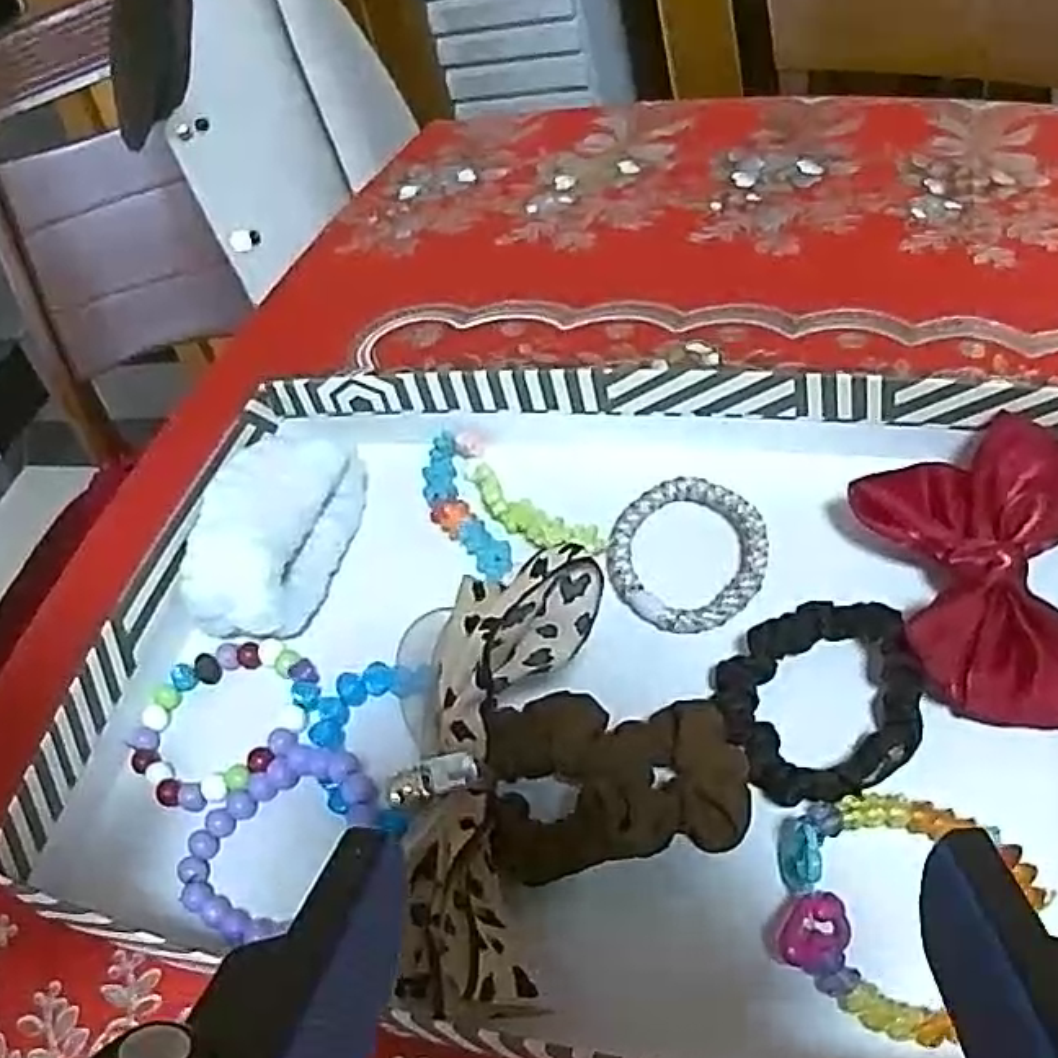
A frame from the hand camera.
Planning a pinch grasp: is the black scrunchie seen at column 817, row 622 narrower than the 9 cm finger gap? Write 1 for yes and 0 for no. 1
